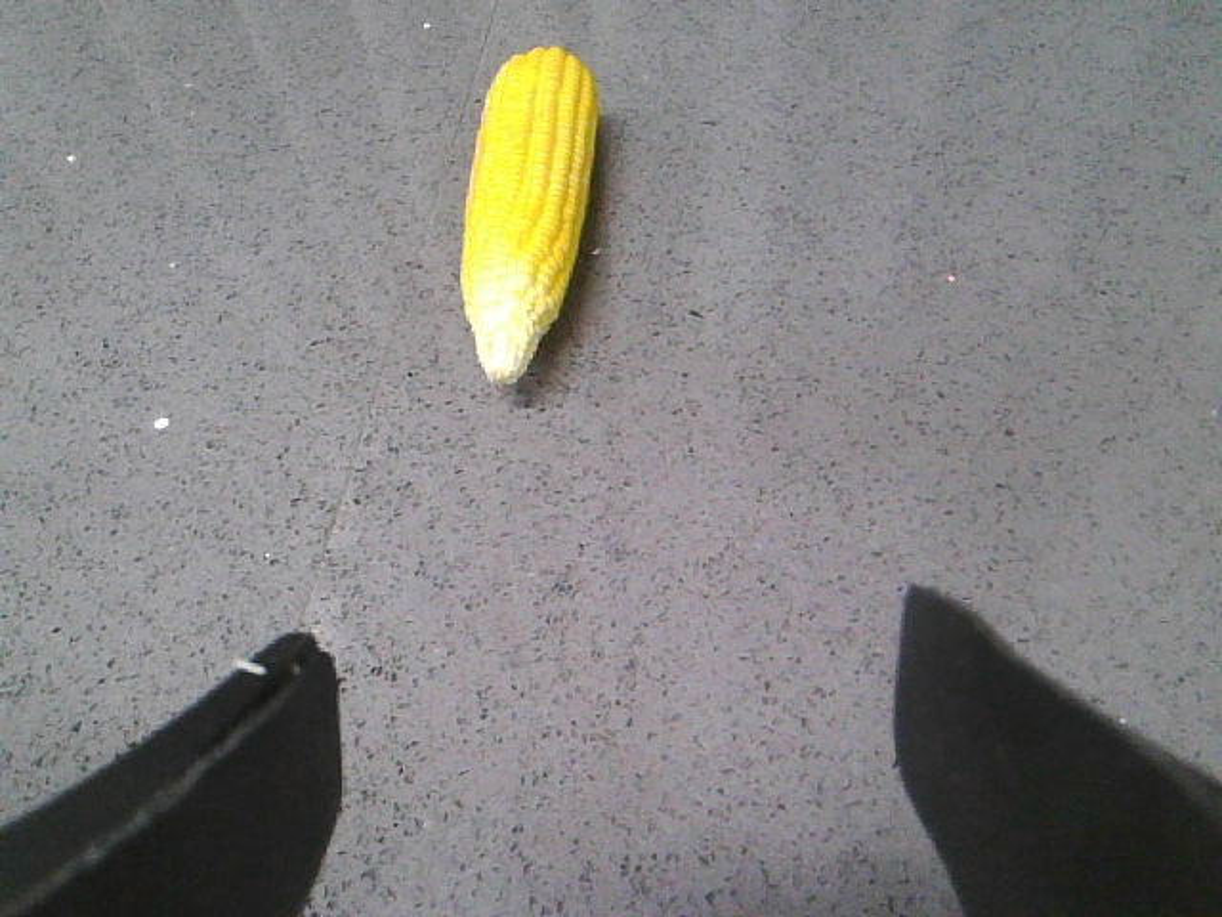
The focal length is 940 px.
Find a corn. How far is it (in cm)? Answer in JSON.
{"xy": [527, 191], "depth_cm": 36.9}
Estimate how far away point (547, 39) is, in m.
0.516
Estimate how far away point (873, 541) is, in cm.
31.4
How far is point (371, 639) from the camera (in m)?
0.302
